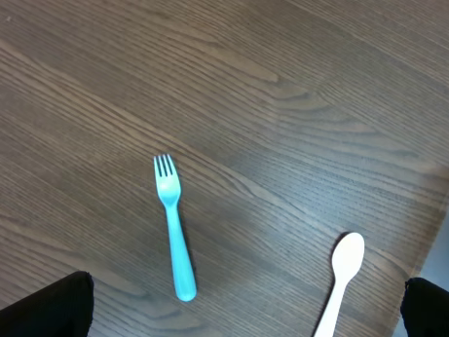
Euclidean distance to the white spoon from fingertips: 27.9 centimetres
the blue fork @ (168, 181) lateral offset from jaws: 8.9 centimetres left
forward gripper travel left to the blue fork: 23.5 centimetres
